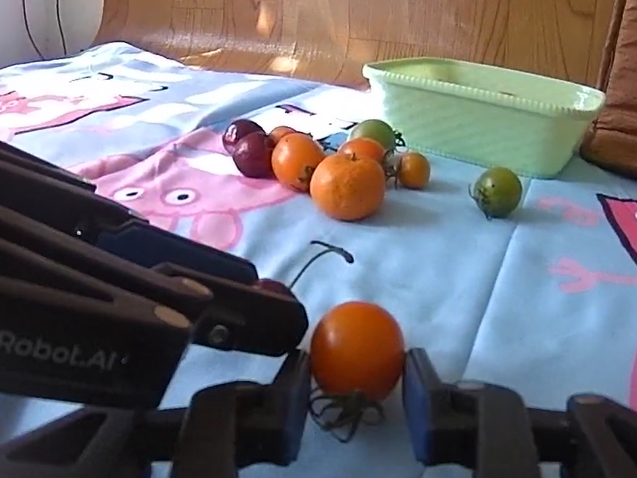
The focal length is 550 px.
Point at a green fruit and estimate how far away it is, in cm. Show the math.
Position in the image: (498, 191)
Opposite edges: (480, 210), (515, 174)
Apparent span = sqrt((515 - 480)**2 + (210 - 174)**2) = 50 px
Actual span ~ 2.7 cm
Distance = focal length * actual span / apparent span = 550 * 2.7 / 50 = 29.7 cm
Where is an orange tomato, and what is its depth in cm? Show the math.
Position in the image: (356, 346)
Opposite edges: (352, 393), (363, 301)
Apparent span = sqrt((363 - 352)**2 + (393 - 301)**2) = 93 px
Actual span ~ 2.5 cm
Distance = focal length * actual span / apparent span = 550 * 2.5 / 93 = 14.8 cm
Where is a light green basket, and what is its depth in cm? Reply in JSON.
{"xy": [485, 115], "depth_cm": 34.4}
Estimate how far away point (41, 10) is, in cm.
74.2
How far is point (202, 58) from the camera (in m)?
0.650
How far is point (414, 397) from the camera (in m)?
0.117
